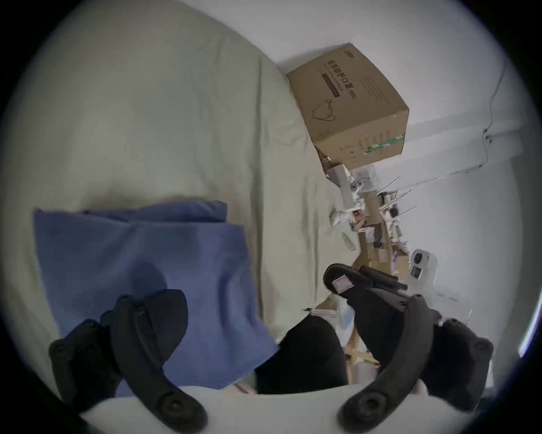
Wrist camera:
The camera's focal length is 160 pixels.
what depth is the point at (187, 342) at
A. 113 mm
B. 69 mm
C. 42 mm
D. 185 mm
A
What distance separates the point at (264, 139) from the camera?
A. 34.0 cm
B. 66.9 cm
A
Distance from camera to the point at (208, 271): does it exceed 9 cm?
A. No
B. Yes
B
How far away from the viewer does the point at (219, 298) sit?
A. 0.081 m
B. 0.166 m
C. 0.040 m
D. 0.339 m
B
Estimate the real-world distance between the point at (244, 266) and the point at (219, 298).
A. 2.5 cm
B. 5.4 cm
B
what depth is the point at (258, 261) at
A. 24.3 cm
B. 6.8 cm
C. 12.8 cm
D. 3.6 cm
A
